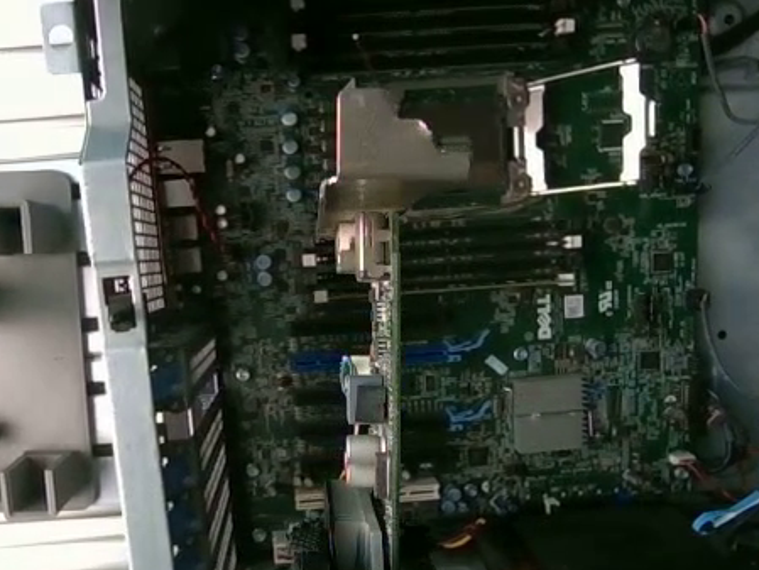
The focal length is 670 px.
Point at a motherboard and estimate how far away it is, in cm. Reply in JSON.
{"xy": [536, 315], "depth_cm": 39.3}
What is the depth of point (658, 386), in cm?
40.2
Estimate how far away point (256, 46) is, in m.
0.366
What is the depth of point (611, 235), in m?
0.387
